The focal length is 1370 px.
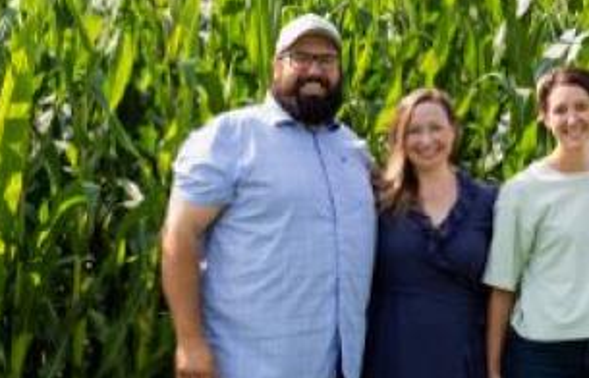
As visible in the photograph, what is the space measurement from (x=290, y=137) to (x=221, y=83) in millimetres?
469

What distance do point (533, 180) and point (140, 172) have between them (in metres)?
1.16

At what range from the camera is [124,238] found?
3.88 meters

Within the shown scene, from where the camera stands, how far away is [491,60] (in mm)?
4765

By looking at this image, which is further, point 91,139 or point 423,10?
point 423,10

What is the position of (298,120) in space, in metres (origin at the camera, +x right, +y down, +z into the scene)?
(0.01, -0.18, 3.63)

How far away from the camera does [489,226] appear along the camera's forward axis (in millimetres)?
3836

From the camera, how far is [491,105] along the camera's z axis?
183 inches

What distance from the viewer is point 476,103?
184 inches

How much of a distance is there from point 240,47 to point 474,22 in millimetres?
909

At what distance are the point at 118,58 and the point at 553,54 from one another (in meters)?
1.51

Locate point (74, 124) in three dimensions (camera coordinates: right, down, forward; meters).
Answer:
(-0.59, -0.18, 3.79)

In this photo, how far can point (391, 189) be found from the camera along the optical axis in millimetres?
3763

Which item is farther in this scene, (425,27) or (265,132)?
(425,27)

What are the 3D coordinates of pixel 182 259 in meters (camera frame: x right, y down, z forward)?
(-0.28, 0.18, 3.52)

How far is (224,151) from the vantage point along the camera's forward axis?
355 cm

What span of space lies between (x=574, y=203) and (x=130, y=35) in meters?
1.32

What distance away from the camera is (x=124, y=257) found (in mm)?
4004

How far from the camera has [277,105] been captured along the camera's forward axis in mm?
3653

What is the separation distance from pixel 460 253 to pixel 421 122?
38cm

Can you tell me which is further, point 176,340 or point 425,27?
point 425,27
